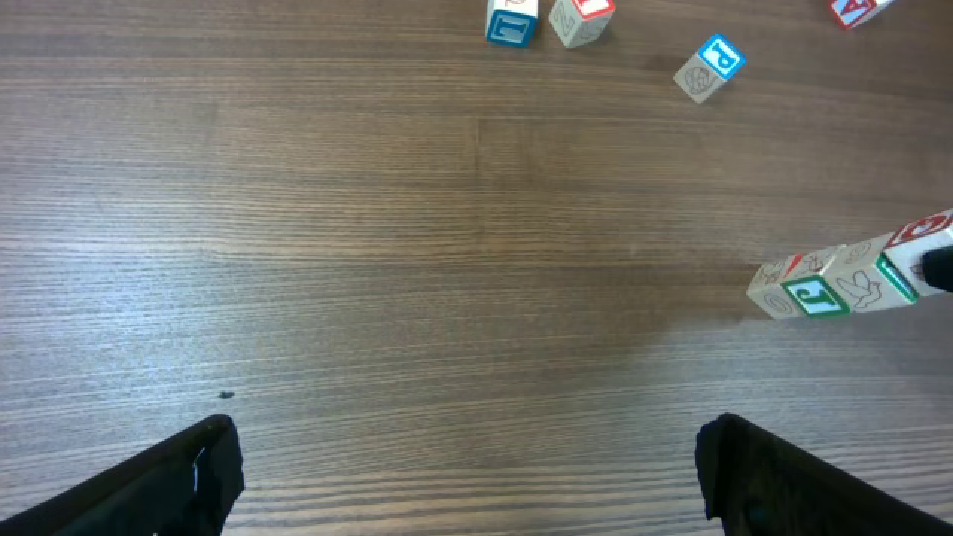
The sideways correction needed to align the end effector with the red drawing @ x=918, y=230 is 8.8 inches right.
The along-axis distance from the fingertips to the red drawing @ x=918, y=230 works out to 6.2 inches.
